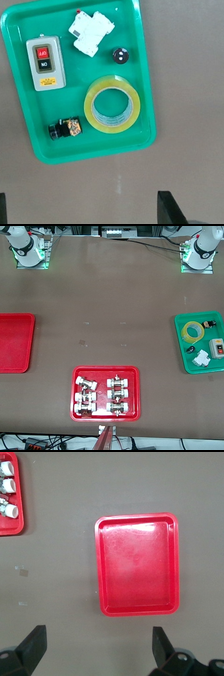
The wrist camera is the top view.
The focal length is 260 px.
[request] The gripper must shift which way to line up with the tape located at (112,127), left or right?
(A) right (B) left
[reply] A
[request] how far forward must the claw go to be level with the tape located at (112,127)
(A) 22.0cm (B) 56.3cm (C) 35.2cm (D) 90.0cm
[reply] C
